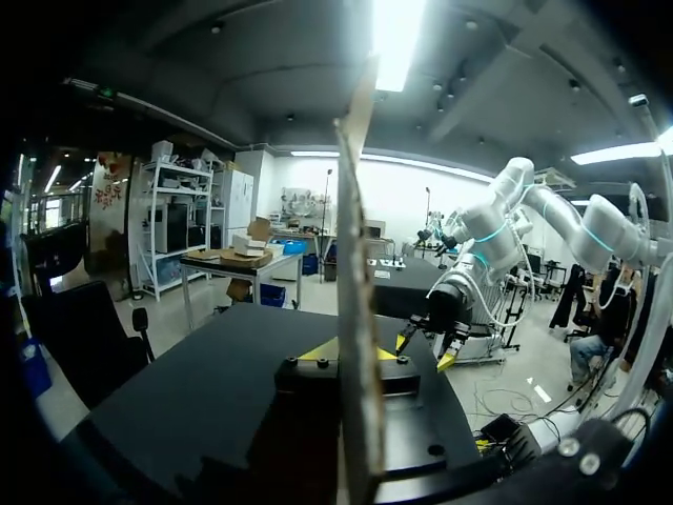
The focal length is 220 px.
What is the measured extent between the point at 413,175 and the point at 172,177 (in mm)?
4609

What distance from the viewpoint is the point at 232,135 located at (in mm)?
3244

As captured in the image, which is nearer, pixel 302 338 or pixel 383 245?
pixel 302 338

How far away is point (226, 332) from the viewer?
21.83 inches

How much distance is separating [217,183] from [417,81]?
3509mm

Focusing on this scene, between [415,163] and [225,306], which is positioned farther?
[415,163]

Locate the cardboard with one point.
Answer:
(352, 263)

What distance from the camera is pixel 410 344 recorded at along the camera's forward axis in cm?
60.6

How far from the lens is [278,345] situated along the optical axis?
54.4 centimetres

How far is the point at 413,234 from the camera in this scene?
469.8 cm

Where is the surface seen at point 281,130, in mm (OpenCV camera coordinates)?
(-1382, -2740, 3963)

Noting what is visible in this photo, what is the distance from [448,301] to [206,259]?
1.588 m

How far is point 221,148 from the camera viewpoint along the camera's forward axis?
135.65 inches

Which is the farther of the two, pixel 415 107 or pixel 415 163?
pixel 415 163

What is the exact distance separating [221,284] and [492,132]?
552.9 cm

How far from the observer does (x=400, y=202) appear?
15.152ft

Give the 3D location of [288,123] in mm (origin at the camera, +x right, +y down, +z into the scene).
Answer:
(-1226, -2894, 3922)

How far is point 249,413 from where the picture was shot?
0.298 meters
